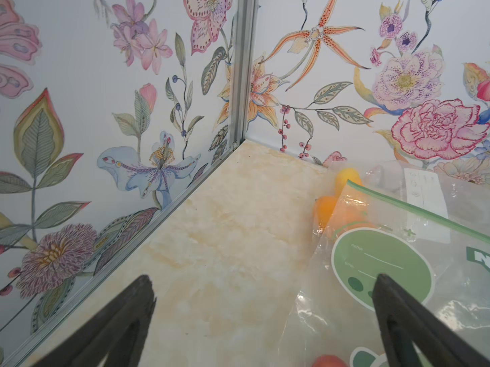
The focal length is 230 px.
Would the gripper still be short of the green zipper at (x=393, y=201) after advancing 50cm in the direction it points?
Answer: no
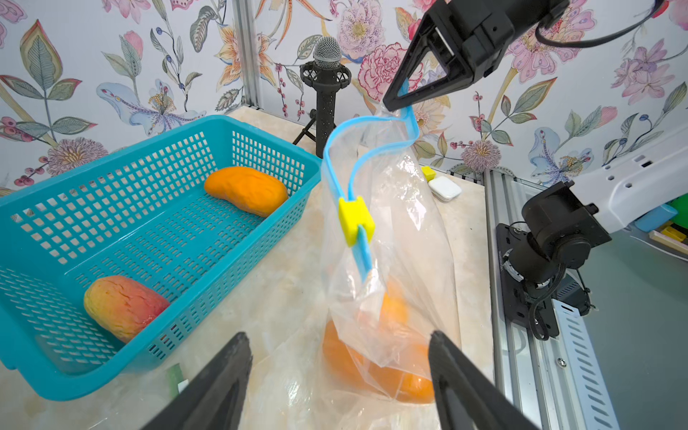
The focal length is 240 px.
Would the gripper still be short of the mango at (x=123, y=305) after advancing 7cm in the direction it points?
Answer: yes
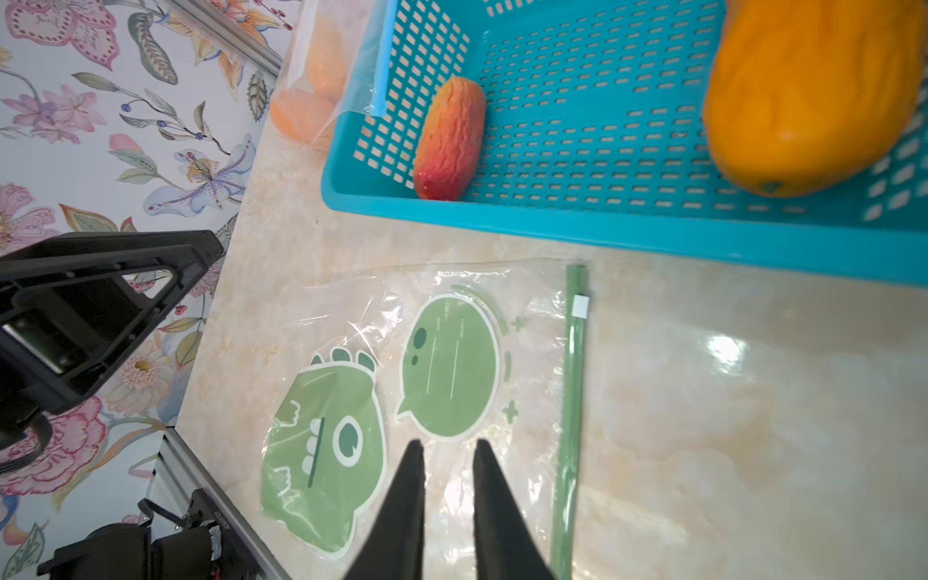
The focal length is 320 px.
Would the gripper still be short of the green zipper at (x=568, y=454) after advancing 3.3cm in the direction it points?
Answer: yes
